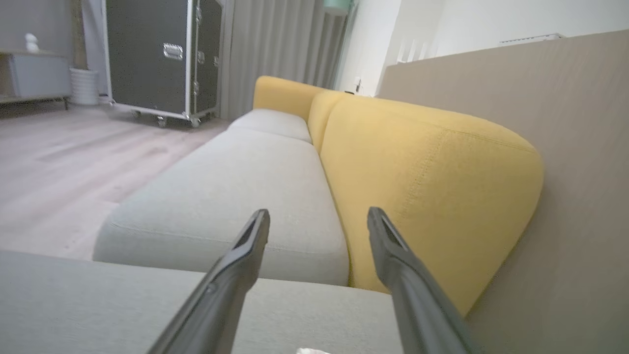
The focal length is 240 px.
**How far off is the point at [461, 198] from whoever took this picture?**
444 millimetres

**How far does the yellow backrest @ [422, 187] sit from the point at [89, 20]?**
3711 millimetres

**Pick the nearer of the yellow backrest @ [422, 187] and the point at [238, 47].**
The yellow backrest @ [422, 187]

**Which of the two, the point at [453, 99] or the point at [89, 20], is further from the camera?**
The point at [89, 20]

